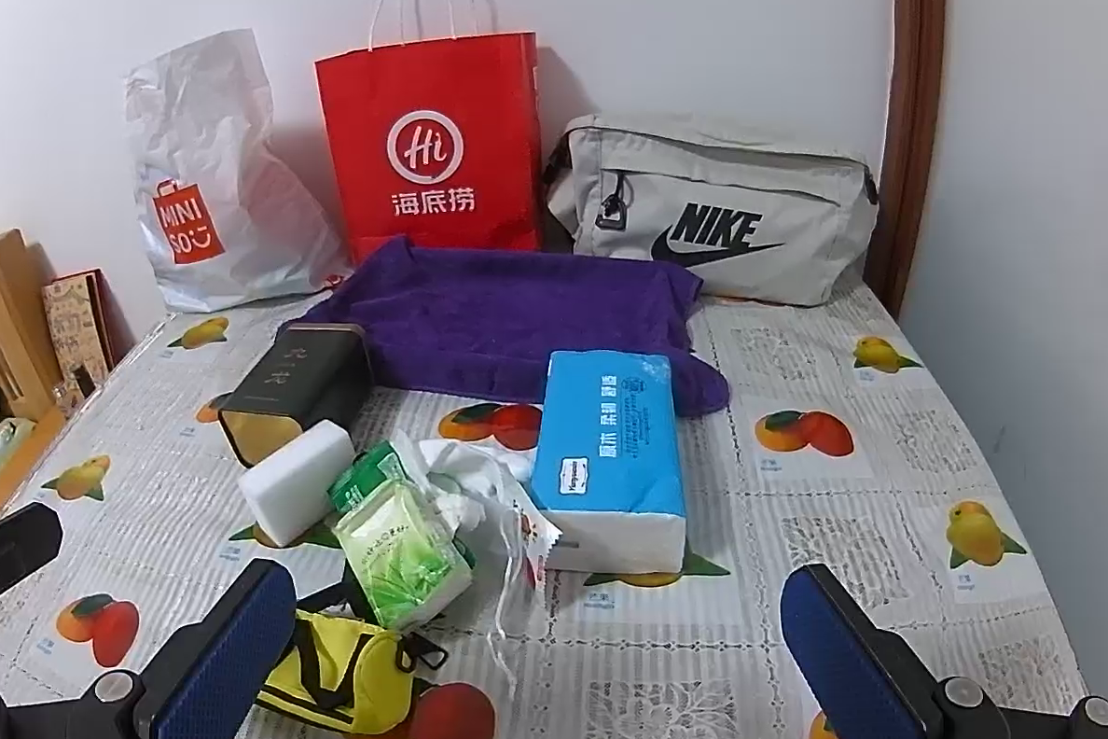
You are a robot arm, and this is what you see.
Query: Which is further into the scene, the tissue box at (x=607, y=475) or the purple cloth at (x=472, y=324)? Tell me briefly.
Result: Looks like the purple cloth.
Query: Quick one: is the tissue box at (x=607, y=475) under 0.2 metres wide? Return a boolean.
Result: True
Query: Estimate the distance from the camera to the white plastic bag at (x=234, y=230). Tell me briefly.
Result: Approximately 0.547 metres.
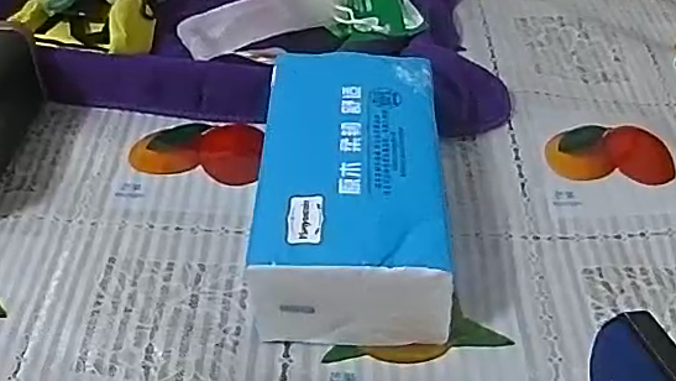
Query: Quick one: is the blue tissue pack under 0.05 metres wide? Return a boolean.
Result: False
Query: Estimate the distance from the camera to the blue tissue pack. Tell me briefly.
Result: Approximately 0.313 metres.
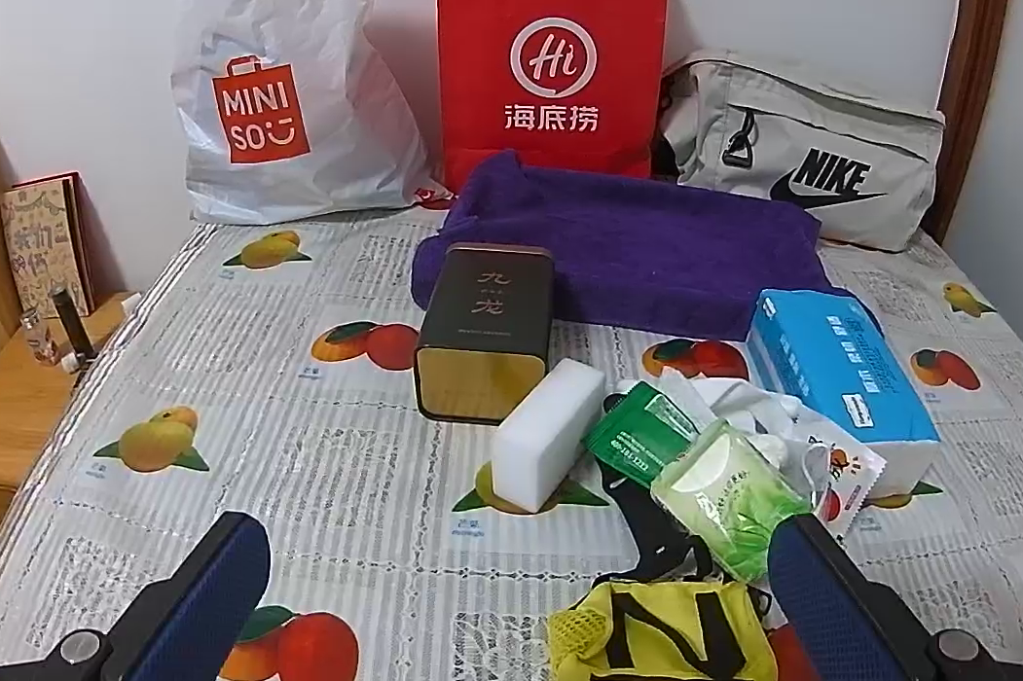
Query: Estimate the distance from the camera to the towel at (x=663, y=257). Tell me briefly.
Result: Approximately 0.544 metres.
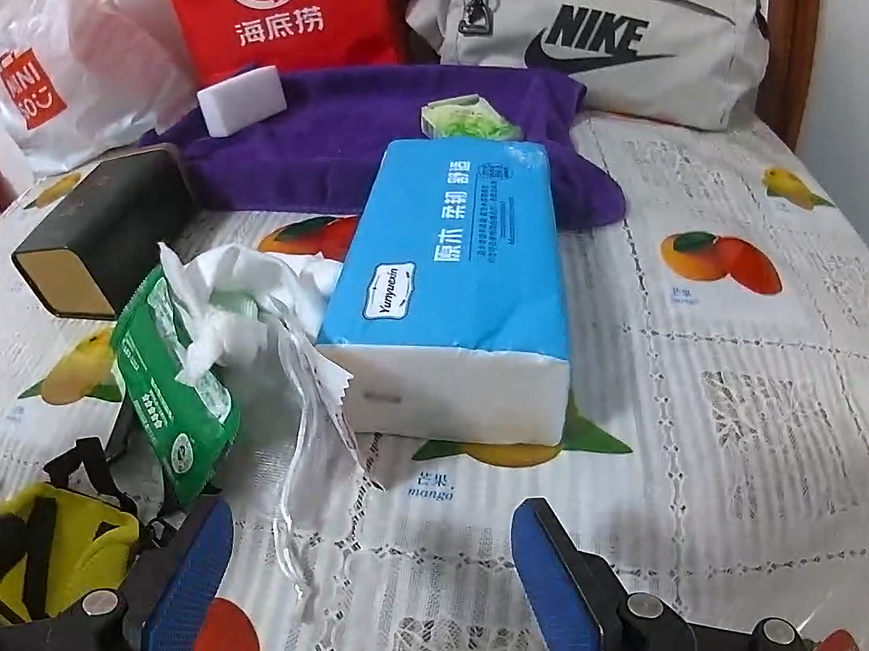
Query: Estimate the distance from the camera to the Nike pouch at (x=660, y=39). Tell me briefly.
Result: Approximately 0.310 metres.
